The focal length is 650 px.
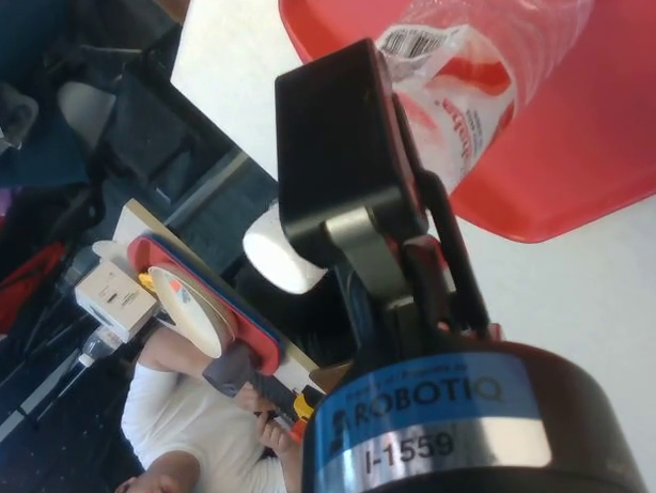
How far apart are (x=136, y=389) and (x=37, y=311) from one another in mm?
2488

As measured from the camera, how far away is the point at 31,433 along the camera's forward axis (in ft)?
12.84

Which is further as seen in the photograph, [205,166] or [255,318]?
[205,166]

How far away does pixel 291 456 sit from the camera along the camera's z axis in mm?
1681

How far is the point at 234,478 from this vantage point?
186.7 cm

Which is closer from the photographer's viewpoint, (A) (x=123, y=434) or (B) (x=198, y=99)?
(B) (x=198, y=99)

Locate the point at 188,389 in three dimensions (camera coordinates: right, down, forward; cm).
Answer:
(-40.1, 41.3, 187.0)

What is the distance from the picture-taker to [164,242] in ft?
4.09

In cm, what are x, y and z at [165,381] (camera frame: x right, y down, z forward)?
(-45.0, 37.2, 179.5)

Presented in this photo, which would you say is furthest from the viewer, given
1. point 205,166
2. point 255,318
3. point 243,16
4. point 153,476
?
point 153,476

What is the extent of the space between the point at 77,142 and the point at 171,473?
3.360ft

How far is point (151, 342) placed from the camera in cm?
177.3

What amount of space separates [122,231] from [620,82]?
116.0cm

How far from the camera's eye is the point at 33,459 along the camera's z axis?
3.90 meters

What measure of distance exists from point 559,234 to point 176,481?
1.54 m

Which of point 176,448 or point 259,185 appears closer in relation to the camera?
point 176,448

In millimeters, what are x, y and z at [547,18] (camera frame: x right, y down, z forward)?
(96, -100, 290)

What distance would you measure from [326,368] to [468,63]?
974mm

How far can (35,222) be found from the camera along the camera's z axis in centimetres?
252.0

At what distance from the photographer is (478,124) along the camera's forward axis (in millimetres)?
256

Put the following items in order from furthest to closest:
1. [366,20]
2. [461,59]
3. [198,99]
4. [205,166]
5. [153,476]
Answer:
1. [153,476]
2. [205,166]
3. [198,99]
4. [366,20]
5. [461,59]

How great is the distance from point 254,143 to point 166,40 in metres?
0.92

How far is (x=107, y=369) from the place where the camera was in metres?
4.12
